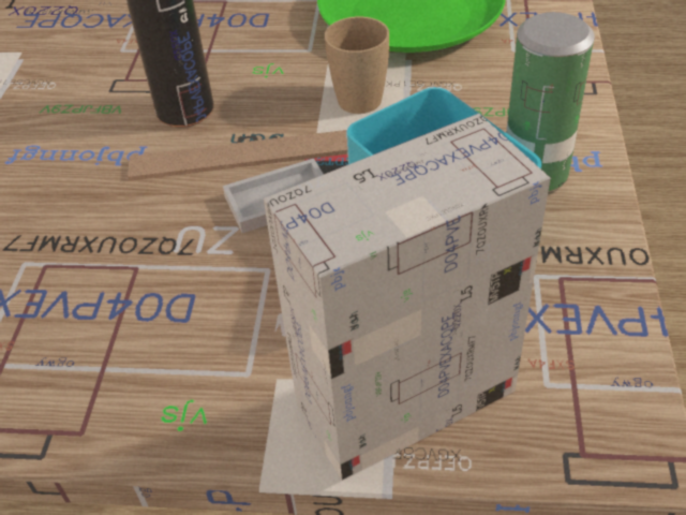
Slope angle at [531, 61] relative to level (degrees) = 90
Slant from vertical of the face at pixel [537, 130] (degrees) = 0
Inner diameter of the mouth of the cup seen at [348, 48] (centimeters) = 5
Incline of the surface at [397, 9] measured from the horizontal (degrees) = 0
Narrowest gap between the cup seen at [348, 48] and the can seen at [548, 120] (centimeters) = 12
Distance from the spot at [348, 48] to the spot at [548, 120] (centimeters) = 22
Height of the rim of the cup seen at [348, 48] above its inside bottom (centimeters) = 7
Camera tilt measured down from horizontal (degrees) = 46
